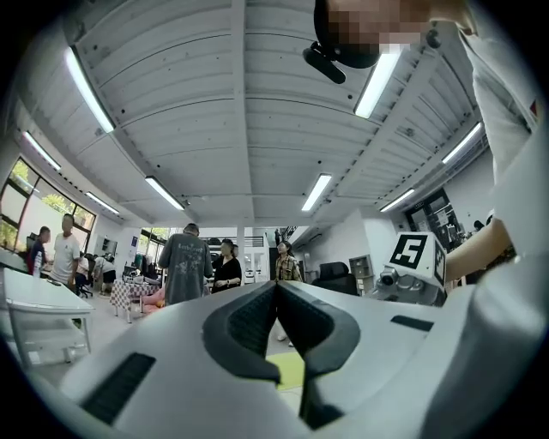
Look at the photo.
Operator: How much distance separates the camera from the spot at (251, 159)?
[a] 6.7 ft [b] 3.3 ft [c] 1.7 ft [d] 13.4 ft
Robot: a
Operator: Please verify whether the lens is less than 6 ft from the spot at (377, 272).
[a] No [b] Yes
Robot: a
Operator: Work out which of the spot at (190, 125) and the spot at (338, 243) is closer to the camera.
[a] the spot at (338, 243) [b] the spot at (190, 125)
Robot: b
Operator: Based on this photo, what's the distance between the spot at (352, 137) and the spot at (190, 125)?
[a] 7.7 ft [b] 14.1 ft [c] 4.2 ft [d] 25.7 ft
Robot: a
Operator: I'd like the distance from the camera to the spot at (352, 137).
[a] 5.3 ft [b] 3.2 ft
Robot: a
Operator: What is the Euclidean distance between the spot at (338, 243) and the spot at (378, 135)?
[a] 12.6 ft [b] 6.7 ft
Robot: a
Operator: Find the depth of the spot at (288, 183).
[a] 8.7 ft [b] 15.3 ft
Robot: a
